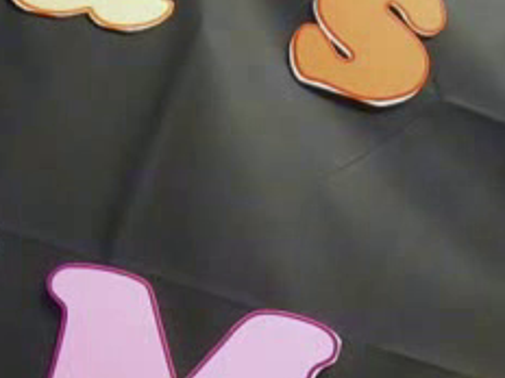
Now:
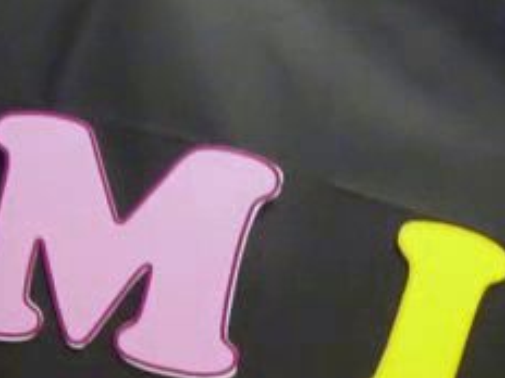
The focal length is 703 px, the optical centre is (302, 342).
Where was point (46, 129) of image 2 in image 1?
[104, 284]
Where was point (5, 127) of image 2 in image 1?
[62, 279]
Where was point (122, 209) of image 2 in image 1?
[181, 372]
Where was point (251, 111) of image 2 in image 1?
[307, 269]
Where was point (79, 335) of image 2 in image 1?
out of view
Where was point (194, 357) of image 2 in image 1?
out of view
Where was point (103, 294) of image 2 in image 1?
out of view
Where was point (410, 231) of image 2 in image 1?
out of view
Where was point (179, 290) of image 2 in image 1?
out of view
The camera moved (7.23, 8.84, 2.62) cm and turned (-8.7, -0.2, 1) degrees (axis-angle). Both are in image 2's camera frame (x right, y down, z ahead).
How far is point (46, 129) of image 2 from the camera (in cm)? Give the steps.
Same point in image 1: (104, 284)
Lens distortion: too large to triangulate
Depth by eye: about 76.2 cm
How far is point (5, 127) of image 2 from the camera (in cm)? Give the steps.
Same point in image 1: (62, 279)
Lens distortion: too large to triangulate
Depth by eye: about 75.1 cm
